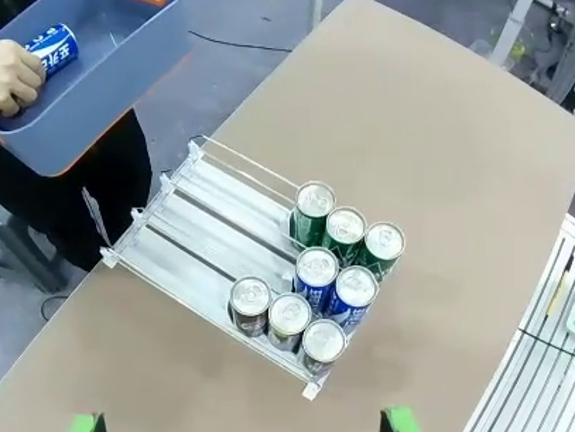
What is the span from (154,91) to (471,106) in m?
1.518

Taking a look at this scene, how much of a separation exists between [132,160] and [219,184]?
0.350 m

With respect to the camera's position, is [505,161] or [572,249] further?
[572,249]

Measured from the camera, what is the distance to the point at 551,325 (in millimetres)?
874

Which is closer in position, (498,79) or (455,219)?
(455,219)

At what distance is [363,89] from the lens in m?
0.923

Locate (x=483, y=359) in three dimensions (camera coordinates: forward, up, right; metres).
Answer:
(0.711, -0.211, 0.302)

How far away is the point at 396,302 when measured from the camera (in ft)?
2.441

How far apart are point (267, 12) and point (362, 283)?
200.4cm

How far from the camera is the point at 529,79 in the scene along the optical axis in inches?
86.47

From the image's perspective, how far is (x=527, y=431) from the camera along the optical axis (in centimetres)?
78.3

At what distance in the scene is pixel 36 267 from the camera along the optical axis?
57.48 inches

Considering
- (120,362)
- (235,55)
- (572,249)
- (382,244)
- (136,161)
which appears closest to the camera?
(382,244)

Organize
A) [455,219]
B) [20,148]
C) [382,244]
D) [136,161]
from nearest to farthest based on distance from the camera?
[20,148], [382,244], [455,219], [136,161]

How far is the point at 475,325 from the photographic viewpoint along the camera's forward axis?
733 millimetres

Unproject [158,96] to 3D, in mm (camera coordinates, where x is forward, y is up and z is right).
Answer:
(2077, 515, -538)

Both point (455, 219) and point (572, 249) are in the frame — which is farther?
point (572, 249)

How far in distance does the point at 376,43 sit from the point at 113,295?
696mm

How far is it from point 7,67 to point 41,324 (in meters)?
1.325

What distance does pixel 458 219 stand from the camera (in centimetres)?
81.2

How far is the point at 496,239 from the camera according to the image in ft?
2.629

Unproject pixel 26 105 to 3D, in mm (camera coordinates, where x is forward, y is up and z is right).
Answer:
(556, 142, -316)

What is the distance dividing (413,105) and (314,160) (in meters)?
0.231
